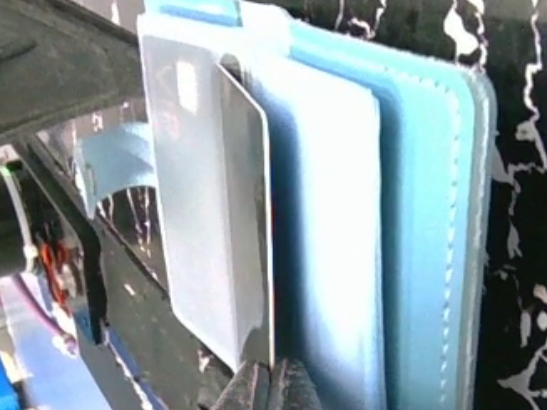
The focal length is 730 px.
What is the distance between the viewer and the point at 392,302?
116 mm

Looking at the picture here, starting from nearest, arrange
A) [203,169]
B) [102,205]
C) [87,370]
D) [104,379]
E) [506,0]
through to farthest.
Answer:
[506,0] → [203,169] → [102,205] → [104,379] → [87,370]

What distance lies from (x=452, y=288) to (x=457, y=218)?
1.1cm

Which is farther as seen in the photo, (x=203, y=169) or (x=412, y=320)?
(x=203, y=169)

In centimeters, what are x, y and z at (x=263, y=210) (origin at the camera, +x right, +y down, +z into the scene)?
(-0.2, 0.1, 15.0)

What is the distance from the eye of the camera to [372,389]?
0.12 meters

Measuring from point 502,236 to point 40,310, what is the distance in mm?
460

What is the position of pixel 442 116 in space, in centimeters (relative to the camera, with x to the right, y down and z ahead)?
(2.3, -1.2, 10.0)

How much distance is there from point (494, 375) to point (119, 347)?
0.891 ft

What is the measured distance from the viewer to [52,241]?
41.3 cm

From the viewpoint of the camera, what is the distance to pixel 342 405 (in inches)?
5.00

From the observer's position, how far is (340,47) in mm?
129

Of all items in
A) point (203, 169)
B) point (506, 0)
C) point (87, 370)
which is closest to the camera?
point (506, 0)

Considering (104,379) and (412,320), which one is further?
(104,379)

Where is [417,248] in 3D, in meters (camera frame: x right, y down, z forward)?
(0.022, 0.007, 0.108)

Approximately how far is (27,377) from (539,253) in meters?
0.70

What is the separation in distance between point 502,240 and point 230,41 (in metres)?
0.08

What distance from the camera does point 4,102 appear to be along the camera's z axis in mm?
219

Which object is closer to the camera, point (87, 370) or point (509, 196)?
point (509, 196)

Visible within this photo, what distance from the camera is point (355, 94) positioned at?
0.11 meters

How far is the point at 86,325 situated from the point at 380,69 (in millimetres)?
314

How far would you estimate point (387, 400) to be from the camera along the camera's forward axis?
0.12m

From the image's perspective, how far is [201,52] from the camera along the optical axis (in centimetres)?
18.0
